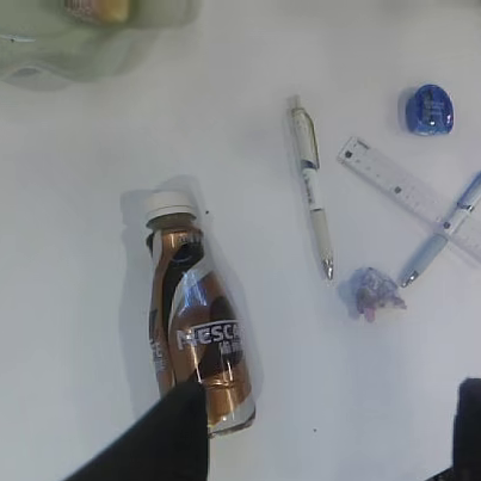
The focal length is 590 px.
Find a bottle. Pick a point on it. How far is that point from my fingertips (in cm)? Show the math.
Where the fingertips would meet: at (333, 420), depth ≈ 12.0 cm
Bottle: at (195, 334), depth ≈ 36.8 cm
Forward = object depth − fingertip depth = 36.8 − 12.0 = 24.8 cm
Right of the fingertips ≈ -8.2 cm
Down from the fingertips ≈ 1.1 cm
Total distance = √(forward² + right² + down²) = √(24.8² + (-8.2)² + 1.1²) = 26.1 cm
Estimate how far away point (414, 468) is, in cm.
45.3
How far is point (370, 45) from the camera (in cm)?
50.5
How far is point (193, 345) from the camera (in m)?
0.366
